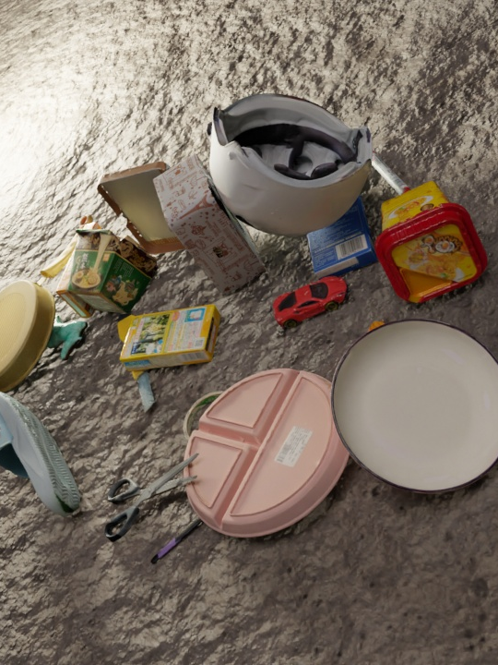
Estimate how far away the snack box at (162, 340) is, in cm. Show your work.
Edges: (118, 333), (220, 319)
True span ≈ 15.2 cm
Span in pixels = √((220 - 118)² + (333 - 319)²) = 103 px
Focal length ≈ 850 px
Depth = focal length · true span / span in pixels = 850 · 15.2 / 103 = 125.4 cm
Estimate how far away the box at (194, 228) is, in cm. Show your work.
Edges: (142, 165), (230, 291)
True span ≈ 23.5 cm
Span in pixels = √((230 - 142)² + (291 - 165)²) = 154 px
Depth = focal length · true span / span in pixels = 850 · 23.5 / 154 = 129.7 cm
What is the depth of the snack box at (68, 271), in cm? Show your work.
Edges: (89, 215), (83, 318)
True span ≈ 17.6 cm
Span in pixels = √((89 - 83)² + (318 - 215)²) = 103 px
Depth = focal length · true span / span in pixels = 850 · 17.6 / 103 = 145.2 cm
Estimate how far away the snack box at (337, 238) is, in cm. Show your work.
Edges: (357, 199), (374, 262)
True span ≈ 9.3 cm
Span in pixels = √((374 - 357)² + (262 - 199)²) = 65 px
Depth = focal length · true span / span in pixels = 850 · 9.3 / 65 = 121.6 cm
